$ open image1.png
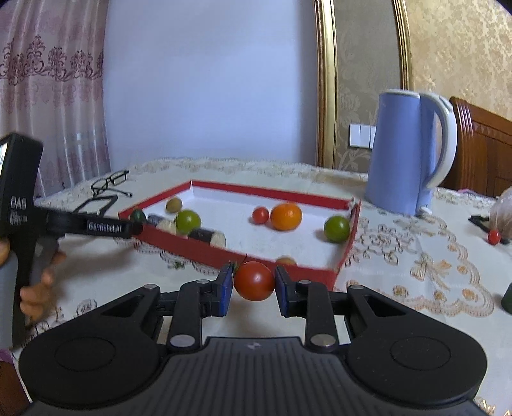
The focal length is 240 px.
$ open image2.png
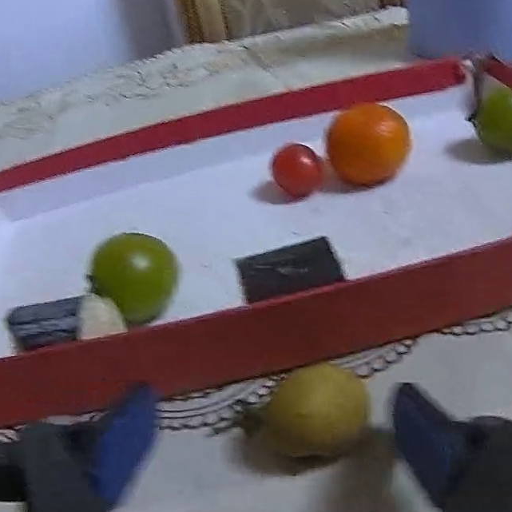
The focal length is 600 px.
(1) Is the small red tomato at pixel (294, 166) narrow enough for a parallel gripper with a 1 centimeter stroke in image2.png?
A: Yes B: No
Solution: B
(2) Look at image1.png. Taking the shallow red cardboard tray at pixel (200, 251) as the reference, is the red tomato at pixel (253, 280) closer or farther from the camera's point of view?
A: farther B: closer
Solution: B
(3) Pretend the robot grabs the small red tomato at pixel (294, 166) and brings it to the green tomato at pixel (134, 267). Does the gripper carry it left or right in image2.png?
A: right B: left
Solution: B
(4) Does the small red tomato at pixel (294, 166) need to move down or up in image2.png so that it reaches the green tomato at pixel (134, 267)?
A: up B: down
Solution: B
